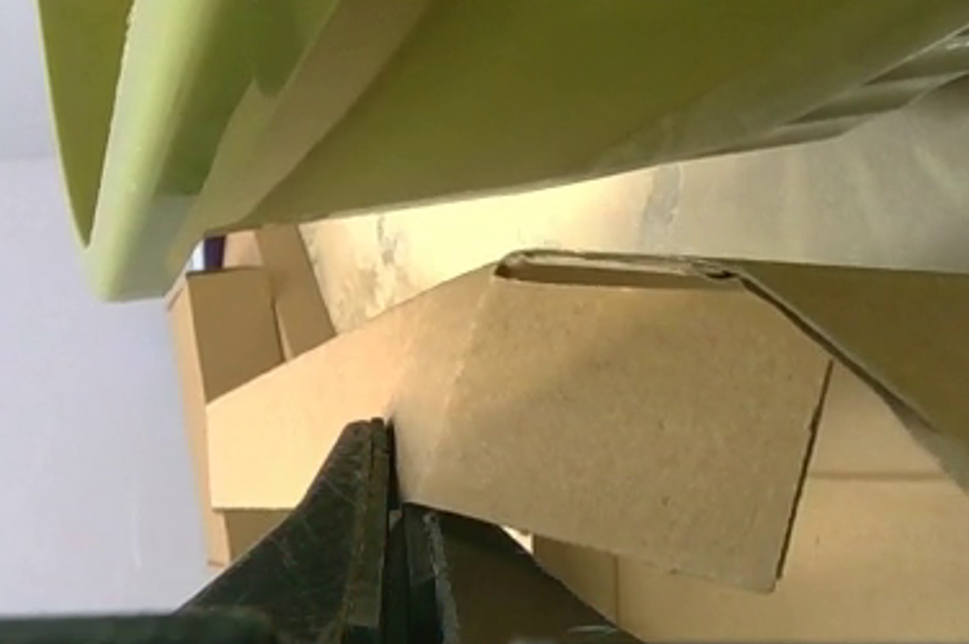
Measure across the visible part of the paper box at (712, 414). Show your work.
Physical size: about 3.2 cm
Endpoints: (705, 578), (719, 262)
Size in pixels = sqrt((719 - 705)^2 + (578 - 262)^2) = 316 px
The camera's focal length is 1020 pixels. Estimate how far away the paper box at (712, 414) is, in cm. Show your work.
Distance from the camera = focal length * physical size / size in pixels = 1020 * 3.2 / 316 = 10.3 cm
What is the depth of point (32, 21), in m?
0.726
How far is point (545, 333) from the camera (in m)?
0.110
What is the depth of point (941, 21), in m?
0.124
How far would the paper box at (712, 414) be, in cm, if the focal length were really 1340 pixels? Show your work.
Distance from the camera = focal length * physical size / size in pixels = 1340 * 3.2 / 316 = 13.6 cm
